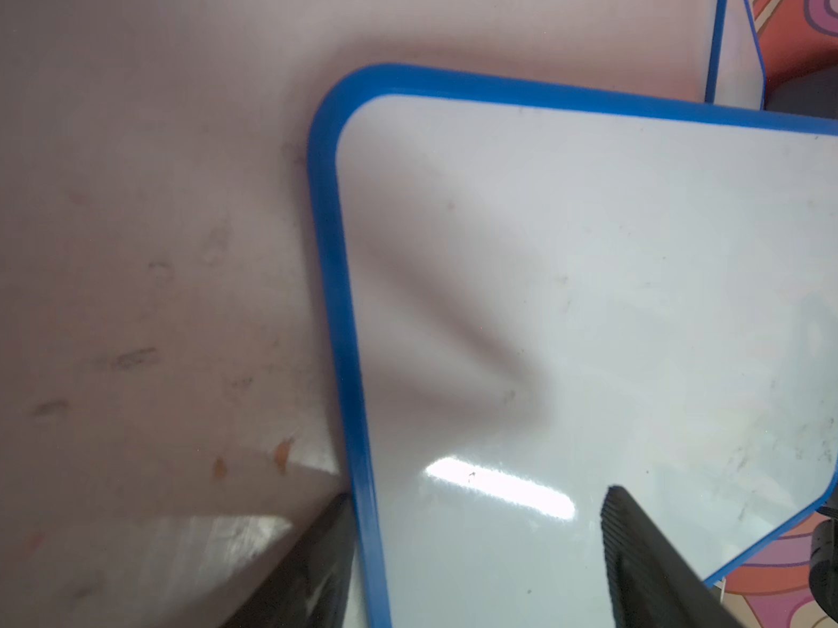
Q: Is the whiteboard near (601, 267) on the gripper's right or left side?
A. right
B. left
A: A.
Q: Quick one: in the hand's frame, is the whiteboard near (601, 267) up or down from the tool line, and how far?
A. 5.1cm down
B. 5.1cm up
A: B.
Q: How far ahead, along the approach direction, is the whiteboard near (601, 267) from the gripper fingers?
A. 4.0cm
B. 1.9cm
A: A.
